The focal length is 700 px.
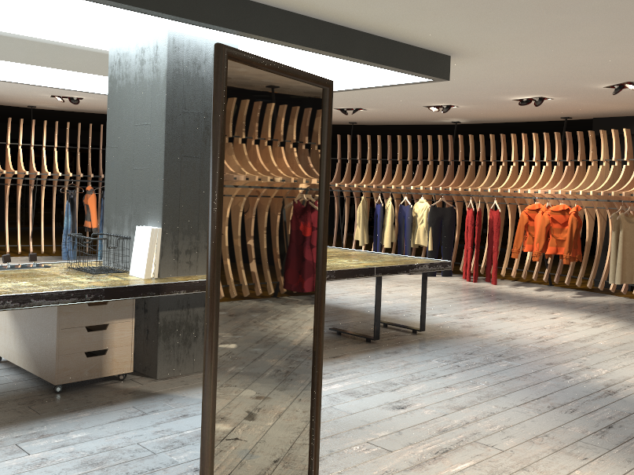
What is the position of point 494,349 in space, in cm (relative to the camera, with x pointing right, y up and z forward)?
(165, -104, 650)

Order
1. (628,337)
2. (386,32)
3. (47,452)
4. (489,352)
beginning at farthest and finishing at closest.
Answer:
1. (628,337)
2. (489,352)
3. (386,32)
4. (47,452)

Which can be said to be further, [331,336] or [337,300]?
[337,300]

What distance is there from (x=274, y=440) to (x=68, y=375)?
8.22 feet

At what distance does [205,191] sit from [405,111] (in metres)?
6.82

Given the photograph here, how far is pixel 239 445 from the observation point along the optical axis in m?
2.54

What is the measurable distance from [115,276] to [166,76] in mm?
1489

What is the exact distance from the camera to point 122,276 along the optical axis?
507cm

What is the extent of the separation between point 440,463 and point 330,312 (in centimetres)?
450

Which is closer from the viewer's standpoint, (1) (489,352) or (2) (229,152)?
(2) (229,152)

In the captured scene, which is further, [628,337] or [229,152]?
[628,337]

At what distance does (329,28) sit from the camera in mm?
5542

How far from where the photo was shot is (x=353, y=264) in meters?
6.51

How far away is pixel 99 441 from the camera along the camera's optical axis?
12.8 ft

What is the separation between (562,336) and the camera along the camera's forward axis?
7237 millimetres

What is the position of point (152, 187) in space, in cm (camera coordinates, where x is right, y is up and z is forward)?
(-122, 37, 515)

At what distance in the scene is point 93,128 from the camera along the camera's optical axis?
19.4 metres

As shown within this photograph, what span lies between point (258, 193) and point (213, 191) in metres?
0.27

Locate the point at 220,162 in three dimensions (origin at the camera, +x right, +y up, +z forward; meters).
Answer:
(-0.32, 0.25, 2.29)

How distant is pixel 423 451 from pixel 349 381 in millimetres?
1422

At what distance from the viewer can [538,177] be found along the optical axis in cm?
1165

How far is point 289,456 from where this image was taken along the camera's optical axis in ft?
9.38

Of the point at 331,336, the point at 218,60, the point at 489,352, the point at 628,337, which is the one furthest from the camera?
the point at 628,337
